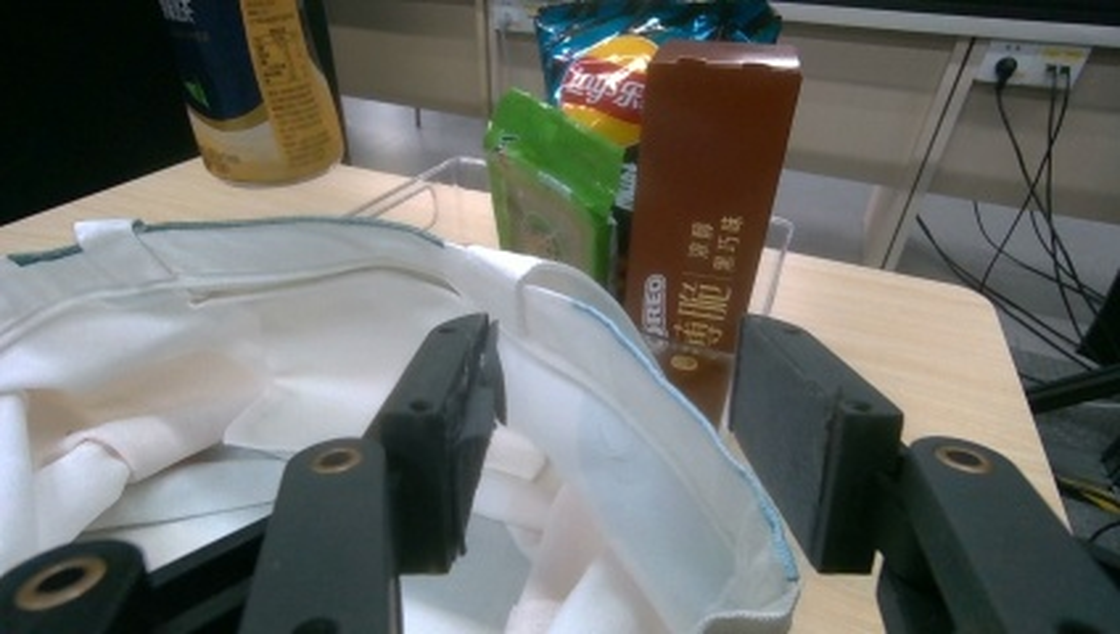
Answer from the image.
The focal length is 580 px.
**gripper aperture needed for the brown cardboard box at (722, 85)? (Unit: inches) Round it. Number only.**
2

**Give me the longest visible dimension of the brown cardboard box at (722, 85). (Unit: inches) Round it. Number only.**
5

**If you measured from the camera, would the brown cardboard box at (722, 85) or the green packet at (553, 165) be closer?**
brown cardboard box

